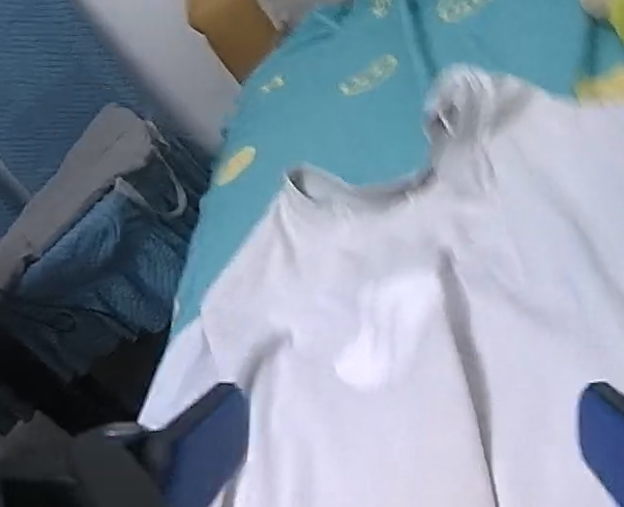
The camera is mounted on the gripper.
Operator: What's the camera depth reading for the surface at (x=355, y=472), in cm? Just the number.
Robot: 39.2
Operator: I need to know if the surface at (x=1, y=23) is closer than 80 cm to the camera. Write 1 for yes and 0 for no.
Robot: 0
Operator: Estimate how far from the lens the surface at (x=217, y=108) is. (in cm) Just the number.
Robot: 155.0
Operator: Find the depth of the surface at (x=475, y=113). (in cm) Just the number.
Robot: 52.8
